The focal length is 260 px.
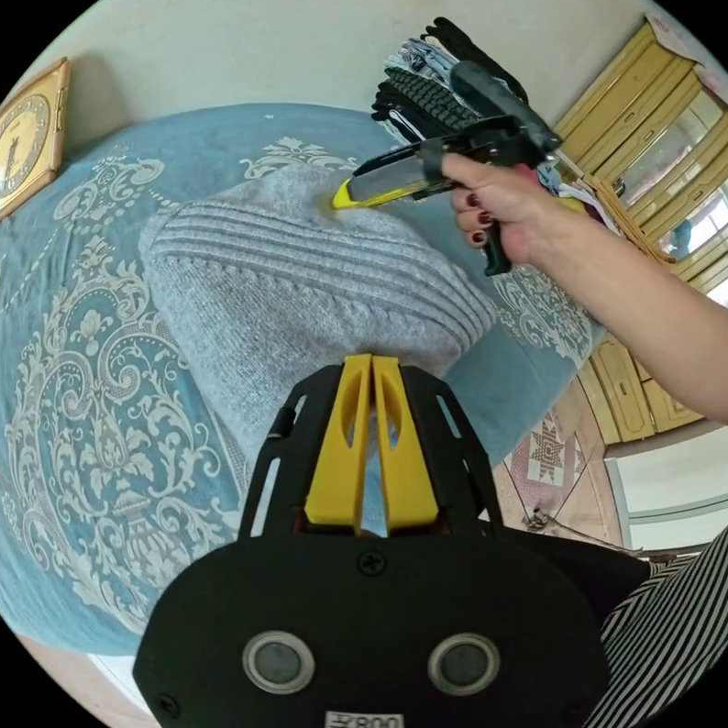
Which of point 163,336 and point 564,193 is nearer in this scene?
point 163,336

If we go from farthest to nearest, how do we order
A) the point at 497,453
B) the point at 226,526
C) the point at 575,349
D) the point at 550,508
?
1. the point at 550,508
2. the point at 575,349
3. the point at 497,453
4. the point at 226,526

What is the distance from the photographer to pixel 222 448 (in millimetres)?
238

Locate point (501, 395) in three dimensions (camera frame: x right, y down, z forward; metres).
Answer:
(0.225, 0.051, 0.383)

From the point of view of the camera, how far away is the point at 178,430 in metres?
0.229

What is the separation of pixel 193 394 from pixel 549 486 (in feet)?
5.703

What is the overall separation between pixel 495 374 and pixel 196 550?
47.9 cm

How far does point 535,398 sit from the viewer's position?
414 mm

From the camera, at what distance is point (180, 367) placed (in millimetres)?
250

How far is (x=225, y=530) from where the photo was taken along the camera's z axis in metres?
0.206

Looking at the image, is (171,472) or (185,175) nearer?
(171,472)

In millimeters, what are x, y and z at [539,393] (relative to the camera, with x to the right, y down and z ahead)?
(338, 57, 422)

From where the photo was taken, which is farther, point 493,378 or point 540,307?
point 540,307

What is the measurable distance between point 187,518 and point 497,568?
0.286 metres

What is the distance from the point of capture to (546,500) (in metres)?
1.139

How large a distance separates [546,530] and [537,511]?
0.132 m

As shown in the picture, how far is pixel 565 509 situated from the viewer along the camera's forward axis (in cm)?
117.1

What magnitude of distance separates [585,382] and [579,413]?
0.946 ft

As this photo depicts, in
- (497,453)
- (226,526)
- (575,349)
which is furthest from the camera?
(575,349)

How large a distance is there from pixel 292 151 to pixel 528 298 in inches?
26.25

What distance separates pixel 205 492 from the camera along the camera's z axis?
0.707 ft

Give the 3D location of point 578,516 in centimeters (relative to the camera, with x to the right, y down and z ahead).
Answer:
(147.9, 105.7, 119.3)

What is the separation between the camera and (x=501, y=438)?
1.162 feet
